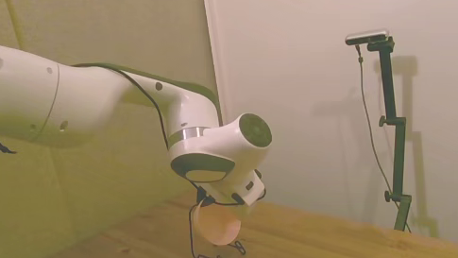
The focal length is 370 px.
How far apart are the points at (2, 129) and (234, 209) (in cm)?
47.2
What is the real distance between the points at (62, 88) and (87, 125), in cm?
5.4
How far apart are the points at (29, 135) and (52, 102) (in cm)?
5.0
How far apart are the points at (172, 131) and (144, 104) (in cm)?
6.7
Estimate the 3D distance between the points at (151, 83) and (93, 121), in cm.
15.0
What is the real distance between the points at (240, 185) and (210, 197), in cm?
13.9
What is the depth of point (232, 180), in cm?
70.9
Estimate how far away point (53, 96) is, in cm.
44.5
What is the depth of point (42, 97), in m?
0.43
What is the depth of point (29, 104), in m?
0.42
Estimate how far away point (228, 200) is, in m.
0.79
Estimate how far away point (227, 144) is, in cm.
61.5
